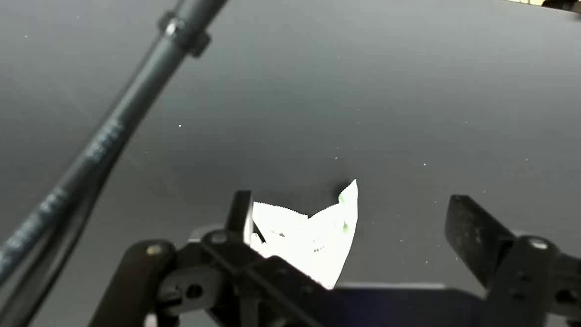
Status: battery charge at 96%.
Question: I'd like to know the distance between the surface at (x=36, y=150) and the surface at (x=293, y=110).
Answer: 12.3 inches.

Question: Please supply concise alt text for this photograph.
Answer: Robot gripper above a crumpled white item

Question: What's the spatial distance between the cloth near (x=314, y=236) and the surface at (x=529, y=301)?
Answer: 16.2 inches.

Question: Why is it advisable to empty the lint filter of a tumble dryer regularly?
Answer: Removing the lint maintains good airflow and reduces the risk of fire.

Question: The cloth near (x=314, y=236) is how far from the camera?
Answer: 19.3 inches.

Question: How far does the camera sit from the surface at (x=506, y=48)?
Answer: 17.8 inches.

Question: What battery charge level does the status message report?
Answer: The status message reports a battery charge of 96%.

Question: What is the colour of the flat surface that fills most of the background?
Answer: Dark grey

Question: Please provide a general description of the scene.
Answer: A crumpled white item resembling a piece of fabric, with small green marks, lies on a dark, speckled surface. Black gripper parts occupy the lower portion of the view. A dark cable runs diagonally along the left side.

